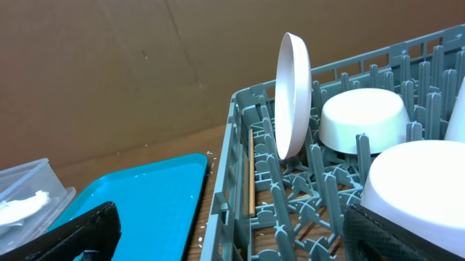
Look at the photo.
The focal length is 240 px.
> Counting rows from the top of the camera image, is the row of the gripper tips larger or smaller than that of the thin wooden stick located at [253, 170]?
larger
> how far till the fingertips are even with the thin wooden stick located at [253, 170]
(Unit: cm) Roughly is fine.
25 cm
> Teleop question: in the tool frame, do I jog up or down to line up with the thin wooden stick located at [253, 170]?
down
